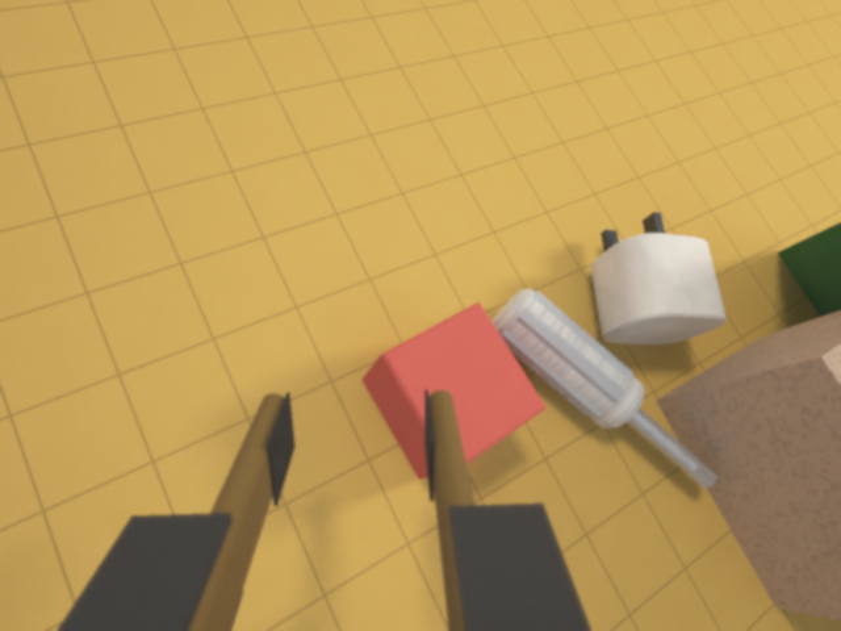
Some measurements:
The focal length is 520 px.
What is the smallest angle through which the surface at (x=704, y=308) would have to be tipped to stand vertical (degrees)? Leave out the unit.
88
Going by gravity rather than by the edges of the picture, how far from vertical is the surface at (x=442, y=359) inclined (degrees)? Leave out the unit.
90
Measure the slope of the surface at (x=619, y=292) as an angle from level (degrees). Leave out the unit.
88
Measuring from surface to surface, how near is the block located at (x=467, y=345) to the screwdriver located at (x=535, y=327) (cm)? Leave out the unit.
1.4
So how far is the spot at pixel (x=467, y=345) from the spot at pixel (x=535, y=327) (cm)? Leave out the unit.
4.1
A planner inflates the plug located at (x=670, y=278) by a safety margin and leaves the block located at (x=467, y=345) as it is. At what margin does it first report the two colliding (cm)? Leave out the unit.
6.2
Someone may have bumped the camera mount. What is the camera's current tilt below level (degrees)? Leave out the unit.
65
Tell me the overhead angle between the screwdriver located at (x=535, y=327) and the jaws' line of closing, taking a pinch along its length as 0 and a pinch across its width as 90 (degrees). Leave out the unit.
40
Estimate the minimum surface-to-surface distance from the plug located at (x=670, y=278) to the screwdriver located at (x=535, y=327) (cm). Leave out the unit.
1.0
